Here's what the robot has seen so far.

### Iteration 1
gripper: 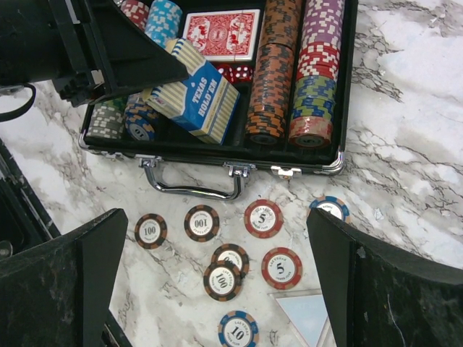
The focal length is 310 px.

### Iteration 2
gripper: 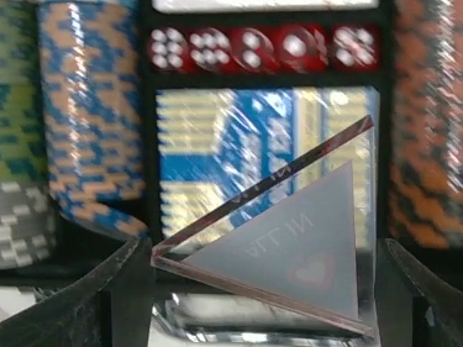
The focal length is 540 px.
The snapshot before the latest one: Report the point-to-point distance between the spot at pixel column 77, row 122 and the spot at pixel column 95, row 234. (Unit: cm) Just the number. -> 35.8
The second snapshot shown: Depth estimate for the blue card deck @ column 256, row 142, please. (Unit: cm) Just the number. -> 22.1

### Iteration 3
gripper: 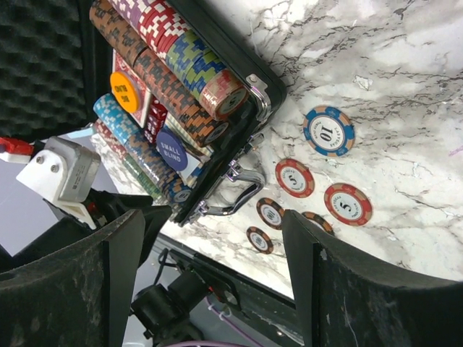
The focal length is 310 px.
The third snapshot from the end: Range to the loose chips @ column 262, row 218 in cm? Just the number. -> 32.1
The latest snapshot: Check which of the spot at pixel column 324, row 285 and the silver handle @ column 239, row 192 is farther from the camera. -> silver handle @ column 239, row 192

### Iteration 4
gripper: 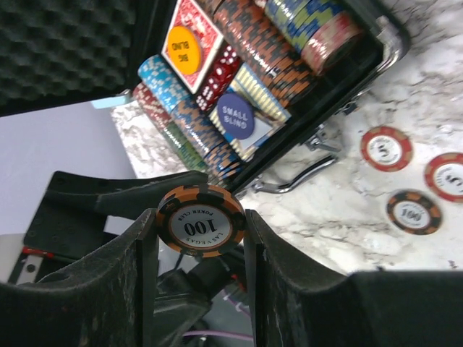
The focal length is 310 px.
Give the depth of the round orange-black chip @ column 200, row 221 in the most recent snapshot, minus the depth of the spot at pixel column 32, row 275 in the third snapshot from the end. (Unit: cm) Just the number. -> -10.9
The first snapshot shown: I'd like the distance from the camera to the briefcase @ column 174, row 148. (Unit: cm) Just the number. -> 32.9

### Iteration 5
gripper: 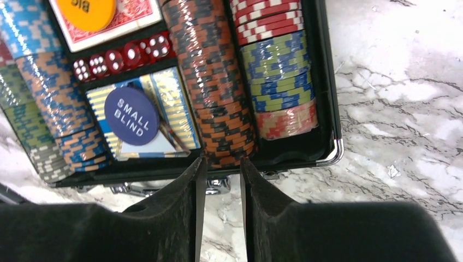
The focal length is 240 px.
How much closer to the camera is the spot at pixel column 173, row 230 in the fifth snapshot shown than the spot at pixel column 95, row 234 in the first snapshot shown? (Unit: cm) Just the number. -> 4.8
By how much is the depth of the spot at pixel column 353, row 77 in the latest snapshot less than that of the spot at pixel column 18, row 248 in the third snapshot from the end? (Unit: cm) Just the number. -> 46.6
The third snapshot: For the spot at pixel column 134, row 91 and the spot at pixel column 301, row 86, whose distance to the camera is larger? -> spot at pixel column 134, row 91
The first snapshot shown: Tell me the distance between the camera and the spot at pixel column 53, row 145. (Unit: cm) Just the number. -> 42.5
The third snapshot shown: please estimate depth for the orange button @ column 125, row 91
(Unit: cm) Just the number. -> 34.9
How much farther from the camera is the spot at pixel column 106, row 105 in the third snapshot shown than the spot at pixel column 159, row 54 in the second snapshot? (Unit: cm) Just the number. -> 17.2
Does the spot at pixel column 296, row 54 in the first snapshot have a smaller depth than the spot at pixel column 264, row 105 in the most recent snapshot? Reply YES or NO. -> NO
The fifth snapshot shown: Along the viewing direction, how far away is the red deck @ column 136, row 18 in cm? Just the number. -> 16.8
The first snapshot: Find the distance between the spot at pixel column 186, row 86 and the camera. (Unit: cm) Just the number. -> 28.9
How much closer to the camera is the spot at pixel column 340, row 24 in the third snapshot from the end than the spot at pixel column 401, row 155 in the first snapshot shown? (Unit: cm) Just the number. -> 11.6
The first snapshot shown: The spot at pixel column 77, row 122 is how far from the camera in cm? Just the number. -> 42.2
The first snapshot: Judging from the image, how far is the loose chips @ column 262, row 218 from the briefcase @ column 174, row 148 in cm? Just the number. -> 11.7
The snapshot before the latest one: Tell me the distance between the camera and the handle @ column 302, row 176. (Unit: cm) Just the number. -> 32.7
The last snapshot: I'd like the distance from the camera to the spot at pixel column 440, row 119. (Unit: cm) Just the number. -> 16.0
